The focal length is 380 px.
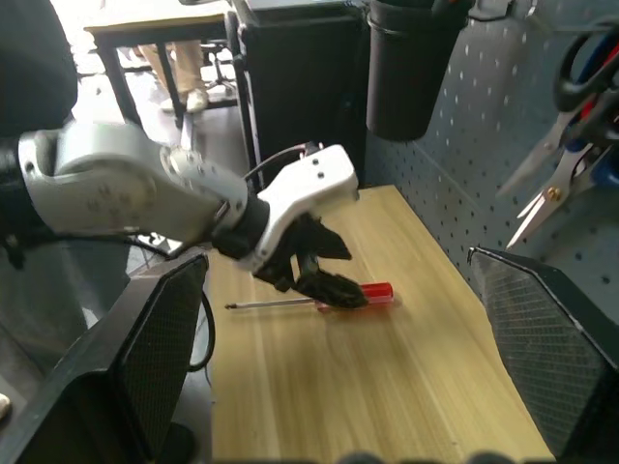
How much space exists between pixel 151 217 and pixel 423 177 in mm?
367

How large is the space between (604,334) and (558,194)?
0.808 feet

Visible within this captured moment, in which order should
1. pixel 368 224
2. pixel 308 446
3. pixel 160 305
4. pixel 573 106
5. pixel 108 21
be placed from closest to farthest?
pixel 160 305 → pixel 573 106 → pixel 308 446 → pixel 368 224 → pixel 108 21

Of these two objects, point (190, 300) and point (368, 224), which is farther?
point (368, 224)

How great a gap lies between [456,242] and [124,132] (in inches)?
14.11

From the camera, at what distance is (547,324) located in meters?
0.072

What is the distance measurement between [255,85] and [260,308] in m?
0.475

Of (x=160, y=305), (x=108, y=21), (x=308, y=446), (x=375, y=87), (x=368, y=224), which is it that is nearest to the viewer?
(x=160, y=305)

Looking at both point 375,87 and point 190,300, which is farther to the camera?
point 375,87

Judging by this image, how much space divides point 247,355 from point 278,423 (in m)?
0.073

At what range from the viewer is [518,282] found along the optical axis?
0.270ft

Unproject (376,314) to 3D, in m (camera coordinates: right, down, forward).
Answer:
(0.074, 0.085, 0.388)

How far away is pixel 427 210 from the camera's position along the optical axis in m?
0.496

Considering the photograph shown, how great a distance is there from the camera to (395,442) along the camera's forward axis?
28.5cm

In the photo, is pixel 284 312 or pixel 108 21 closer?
pixel 284 312

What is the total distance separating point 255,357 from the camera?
1.154 ft

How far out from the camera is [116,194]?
0.217m

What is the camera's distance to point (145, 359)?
67 mm

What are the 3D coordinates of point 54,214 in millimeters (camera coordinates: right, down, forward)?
(-140, -10, 213)

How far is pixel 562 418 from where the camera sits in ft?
0.222

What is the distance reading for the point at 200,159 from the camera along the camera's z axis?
257 mm

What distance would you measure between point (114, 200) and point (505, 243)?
1.071ft

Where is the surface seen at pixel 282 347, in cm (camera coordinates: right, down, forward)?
(-2.0, 11.0, 35.9)
